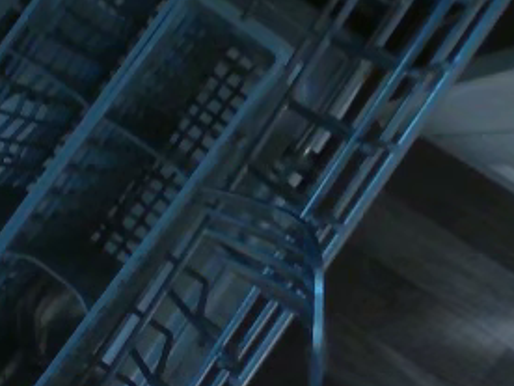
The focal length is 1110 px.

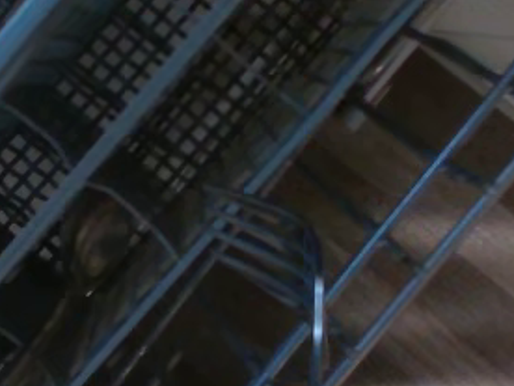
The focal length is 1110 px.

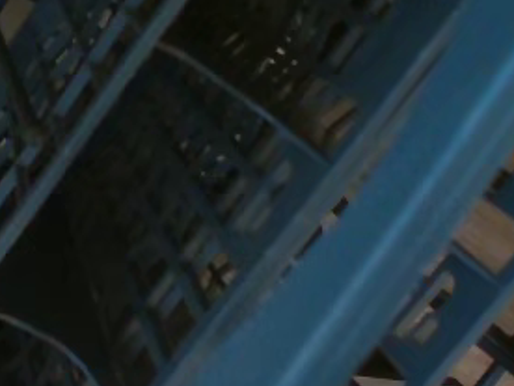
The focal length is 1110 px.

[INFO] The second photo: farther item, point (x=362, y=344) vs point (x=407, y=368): Point (x=407, y=368).
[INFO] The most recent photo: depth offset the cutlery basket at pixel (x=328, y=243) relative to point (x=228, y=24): -166 millimetres.
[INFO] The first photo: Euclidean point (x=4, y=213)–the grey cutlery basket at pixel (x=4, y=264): 51 millimetres.
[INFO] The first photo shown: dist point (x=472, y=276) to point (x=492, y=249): 37 millimetres.
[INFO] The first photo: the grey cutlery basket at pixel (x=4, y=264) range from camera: 412 millimetres.
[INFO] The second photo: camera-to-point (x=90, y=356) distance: 358 millimetres.
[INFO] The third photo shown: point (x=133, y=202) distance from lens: 270 millimetres.
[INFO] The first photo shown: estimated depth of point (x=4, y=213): 459 millimetres.
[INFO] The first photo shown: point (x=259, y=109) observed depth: 419 millimetres.
